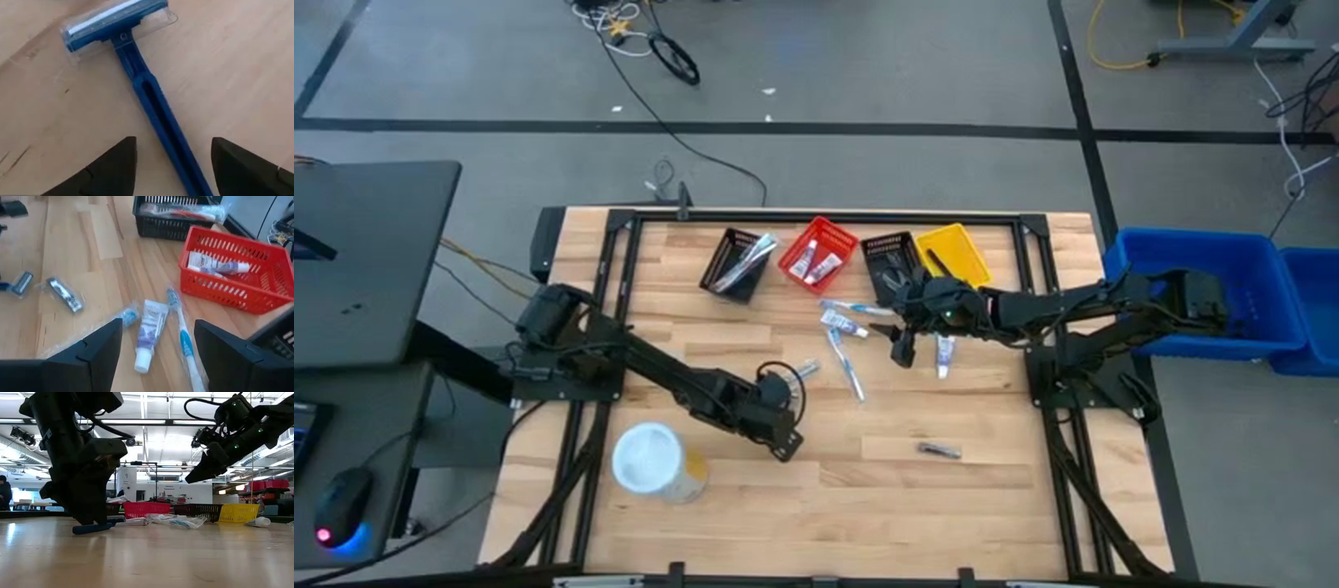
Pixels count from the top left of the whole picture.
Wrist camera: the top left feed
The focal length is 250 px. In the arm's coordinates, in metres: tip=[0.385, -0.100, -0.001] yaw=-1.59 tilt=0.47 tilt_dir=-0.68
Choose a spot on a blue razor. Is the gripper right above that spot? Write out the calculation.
Blue razor: pixel (135, 66)
Spot straight below the gripper: (175, 150)
Offset right in the image ≈ -0.018 m
Offset up in the image ≈ 0.036 m
Image right, in the arm's axes = (cos(yaw), sin(yaw)) = (cos(-1.59), sin(-1.59)) = (-0.019, -1.000)
Image up, in the arm's axes = (-sin(yaw), cos(yaw)) = (1.000, -0.019)
Move = offset right * image right + offset up * image up = -0.018 * (-0.019, -1.000) + 0.036 * (1.000, -0.019) = (0.036, 0.017) m
Target = tip + move = (0.385, -0.100) + (0.036, 0.017) = (0.421, -0.083) m
Length of the move = sqrt(0.036^2 + 0.017^2) = 0.040 m
Lined up (within 0.02 m)? 0.040 >= 0.02, so no
